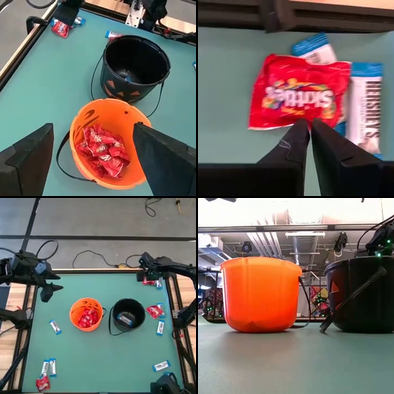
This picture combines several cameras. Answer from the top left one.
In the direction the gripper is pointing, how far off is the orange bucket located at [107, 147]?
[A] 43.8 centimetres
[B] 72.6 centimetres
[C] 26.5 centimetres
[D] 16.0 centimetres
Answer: C
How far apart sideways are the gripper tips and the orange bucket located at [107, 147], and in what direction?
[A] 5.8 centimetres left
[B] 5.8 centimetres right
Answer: B
